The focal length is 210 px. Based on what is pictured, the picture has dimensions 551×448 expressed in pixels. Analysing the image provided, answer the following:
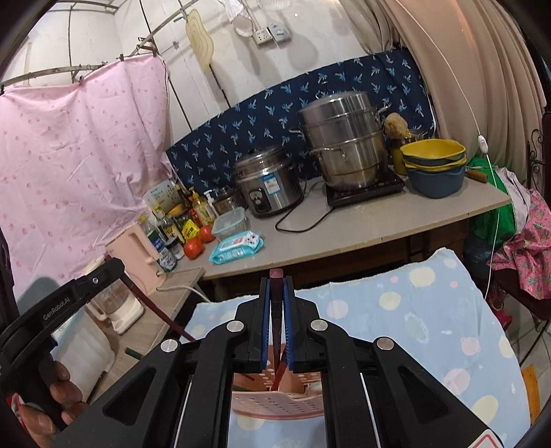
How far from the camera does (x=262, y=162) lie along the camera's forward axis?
2.591ft

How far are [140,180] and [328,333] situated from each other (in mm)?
1189

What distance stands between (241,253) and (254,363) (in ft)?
2.047

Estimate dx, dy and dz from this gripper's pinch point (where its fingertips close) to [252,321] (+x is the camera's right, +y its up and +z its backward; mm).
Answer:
(-11, -1, 46)

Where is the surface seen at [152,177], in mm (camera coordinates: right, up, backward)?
(-704, 302, -1030)

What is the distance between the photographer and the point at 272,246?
672 millimetres

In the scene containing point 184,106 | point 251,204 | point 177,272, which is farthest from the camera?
point 184,106

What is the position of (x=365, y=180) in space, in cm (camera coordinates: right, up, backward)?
(29.7, 17.1, -65.9)

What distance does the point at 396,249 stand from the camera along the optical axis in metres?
0.632

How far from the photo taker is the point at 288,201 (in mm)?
856

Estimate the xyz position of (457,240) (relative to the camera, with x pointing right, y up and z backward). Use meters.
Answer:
(0.659, -0.032, -0.569)

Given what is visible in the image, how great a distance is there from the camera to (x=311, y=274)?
2.350 feet

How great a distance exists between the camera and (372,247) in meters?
0.633

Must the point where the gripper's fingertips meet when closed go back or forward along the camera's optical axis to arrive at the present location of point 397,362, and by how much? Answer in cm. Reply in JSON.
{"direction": "back", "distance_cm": 7.8}

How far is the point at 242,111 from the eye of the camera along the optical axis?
0.923 m

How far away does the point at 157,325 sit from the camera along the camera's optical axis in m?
0.484

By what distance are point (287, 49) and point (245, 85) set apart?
309mm

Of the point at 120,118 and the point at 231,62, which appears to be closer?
the point at 120,118

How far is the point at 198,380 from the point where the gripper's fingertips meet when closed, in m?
0.085

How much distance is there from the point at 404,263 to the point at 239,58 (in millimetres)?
1263

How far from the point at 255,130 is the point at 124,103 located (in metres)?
0.741

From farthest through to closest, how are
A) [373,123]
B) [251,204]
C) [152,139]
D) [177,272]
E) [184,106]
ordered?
1. [184,106]
2. [152,139]
3. [251,204]
4. [177,272]
5. [373,123]

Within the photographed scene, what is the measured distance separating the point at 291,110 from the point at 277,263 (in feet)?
2.367

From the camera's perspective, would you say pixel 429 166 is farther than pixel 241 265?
No

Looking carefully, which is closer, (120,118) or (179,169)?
(120,118)

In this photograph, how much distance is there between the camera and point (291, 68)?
2.837 feet

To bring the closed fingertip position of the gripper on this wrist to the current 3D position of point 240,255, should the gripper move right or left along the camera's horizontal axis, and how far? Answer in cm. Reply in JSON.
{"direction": "left", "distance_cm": 11.9}
